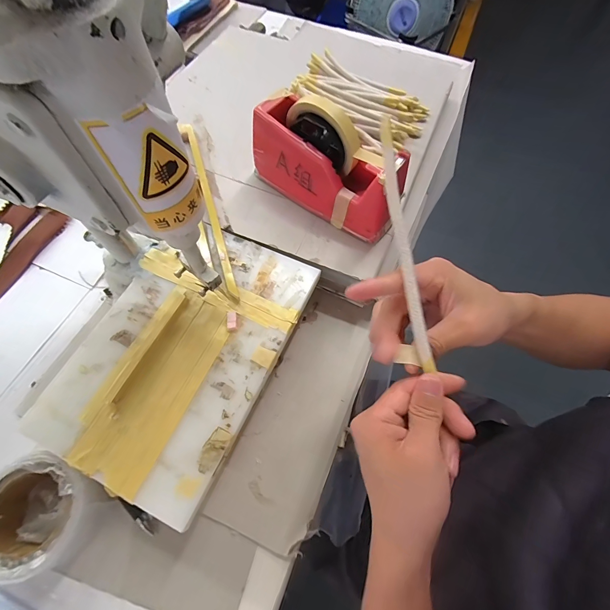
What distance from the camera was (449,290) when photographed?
264mm

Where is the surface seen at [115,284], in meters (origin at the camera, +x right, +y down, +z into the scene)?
(-0.241, -0.026, 0.409)

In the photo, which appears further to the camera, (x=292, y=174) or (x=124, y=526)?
(x=292, y=174)

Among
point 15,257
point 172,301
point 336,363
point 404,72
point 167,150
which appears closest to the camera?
point 167,150

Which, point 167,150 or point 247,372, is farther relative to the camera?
point 247,372

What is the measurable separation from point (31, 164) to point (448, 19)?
166.6cm

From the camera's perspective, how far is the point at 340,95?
0.49m

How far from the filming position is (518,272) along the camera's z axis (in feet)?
6.99

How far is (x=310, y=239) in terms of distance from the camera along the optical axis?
41.8 cm

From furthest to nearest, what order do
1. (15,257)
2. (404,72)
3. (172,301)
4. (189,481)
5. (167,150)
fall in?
(404,72), (15,257), (172,301), (189,481), (167,150)

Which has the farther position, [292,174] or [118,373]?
[292,174]

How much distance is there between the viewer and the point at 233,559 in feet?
1.05

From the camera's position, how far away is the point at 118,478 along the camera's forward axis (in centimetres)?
29.8

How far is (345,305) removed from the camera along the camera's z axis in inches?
17.48

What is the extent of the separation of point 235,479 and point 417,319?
0.869 ft

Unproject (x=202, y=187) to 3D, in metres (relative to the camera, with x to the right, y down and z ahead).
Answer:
(-0.140, -0.162, 0.441)

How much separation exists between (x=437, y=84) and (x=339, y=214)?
450mm

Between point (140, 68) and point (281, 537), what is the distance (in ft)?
1.30

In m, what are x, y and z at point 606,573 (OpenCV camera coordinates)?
(0.167, 0.148, 0.178)

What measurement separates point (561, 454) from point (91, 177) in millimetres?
391

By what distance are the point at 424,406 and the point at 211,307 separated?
250 mm

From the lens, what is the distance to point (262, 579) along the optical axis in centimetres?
31.5

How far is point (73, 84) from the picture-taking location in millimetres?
144
